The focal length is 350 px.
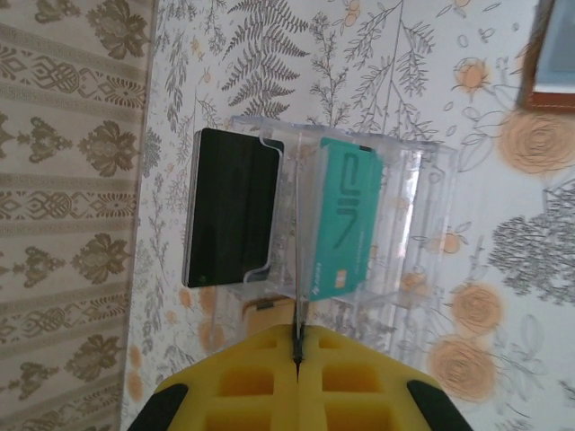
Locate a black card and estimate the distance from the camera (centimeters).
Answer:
(229, 209), 19.5 centimeters

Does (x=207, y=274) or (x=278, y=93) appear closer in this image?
(x=207, y=274)

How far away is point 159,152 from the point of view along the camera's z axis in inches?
16.01

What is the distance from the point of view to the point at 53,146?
0.382 metres

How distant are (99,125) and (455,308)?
1.375ft

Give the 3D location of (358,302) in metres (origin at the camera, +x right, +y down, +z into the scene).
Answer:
(0.050, 0.064, 0.261)

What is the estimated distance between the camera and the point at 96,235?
1.445 ft

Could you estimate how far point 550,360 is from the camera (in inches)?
7.62

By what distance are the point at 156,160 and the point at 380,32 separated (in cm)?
28.3

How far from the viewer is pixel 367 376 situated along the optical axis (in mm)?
69

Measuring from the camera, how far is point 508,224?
0.203 meters

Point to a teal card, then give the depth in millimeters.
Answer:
(346, 220), 206 millimeters

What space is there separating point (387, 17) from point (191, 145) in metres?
0.225

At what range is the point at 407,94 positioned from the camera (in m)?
0.236

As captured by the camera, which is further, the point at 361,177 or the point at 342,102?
the point at 342,102

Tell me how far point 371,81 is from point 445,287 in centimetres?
15.2

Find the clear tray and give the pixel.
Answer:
(409, 180)

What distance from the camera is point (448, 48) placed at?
0.220 meters

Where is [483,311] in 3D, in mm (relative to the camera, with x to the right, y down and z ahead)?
(118, 58, 213)

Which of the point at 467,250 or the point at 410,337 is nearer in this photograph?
the point at 467,250
